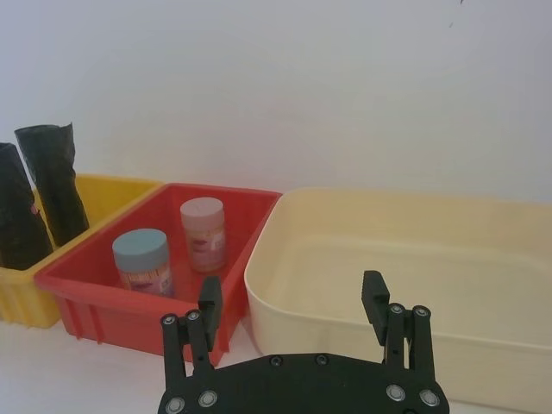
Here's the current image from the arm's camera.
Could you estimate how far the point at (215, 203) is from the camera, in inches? 16.0 inches
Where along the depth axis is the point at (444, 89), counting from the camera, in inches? 16.8 inches
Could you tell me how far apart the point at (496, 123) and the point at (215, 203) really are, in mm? 367 millimeters
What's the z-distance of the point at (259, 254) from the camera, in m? 0.343 meters
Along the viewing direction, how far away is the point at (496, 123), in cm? 42.6 centimeters
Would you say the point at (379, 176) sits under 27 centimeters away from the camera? No
